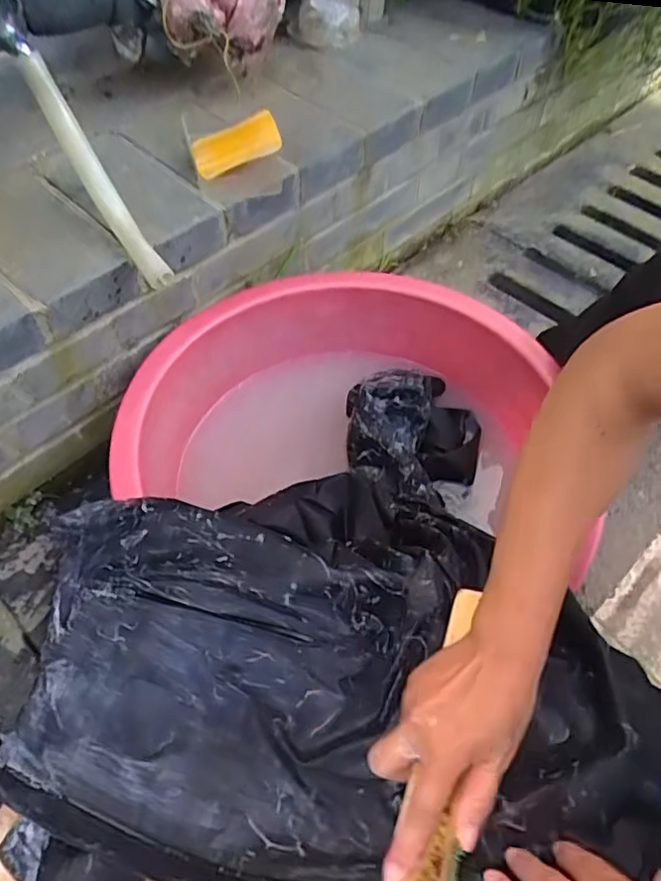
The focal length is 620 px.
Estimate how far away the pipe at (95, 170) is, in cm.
64.7
